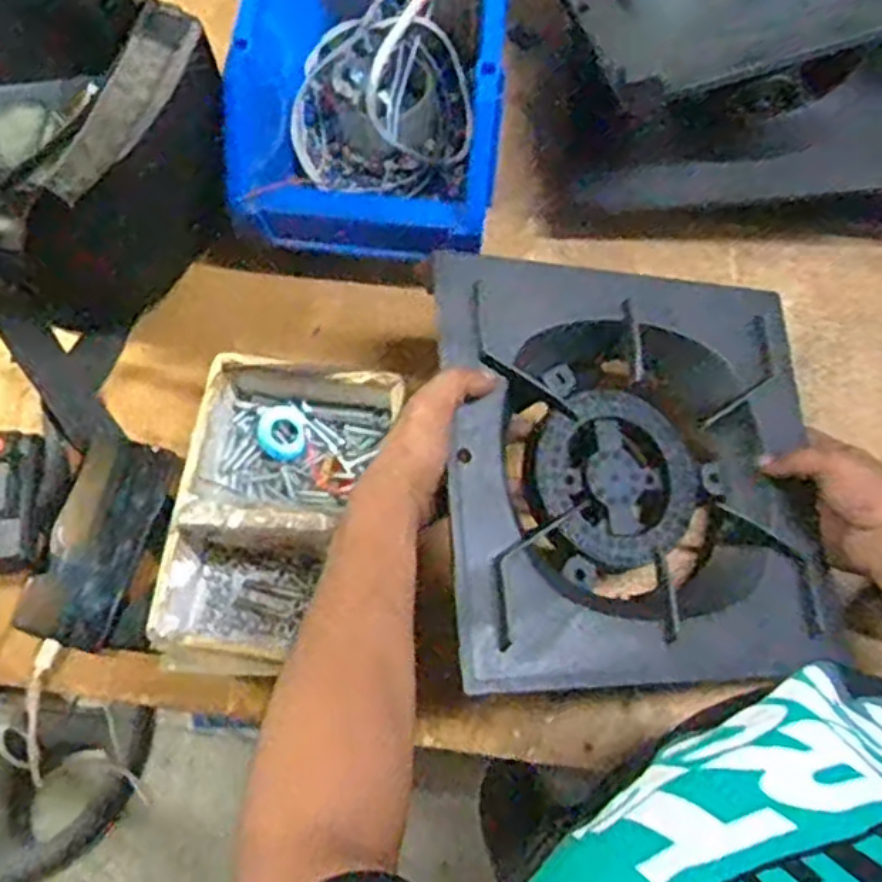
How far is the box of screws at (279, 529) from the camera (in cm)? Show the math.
Endpoints: (313, 365), (222, 675)
Real span ≈ 24.1 cm
Apparent span = √((313 - 222)² + (675 - 365)²) = 323 px
Focal length ≈ 870 px
Distance from the camera = focal length · real span / apparent span = 870 · 24.1 / 323 = 64.9 cm
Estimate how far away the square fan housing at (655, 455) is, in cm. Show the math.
Endpoints: (639, 274), (639, 686)
Real span ≈ 29.3 cm
Apparent span = 686 - 274 = 412 px
Distance from the camera = focal length · real span / apparent span = 870 · 29.3 / 412 = 61.9 cm
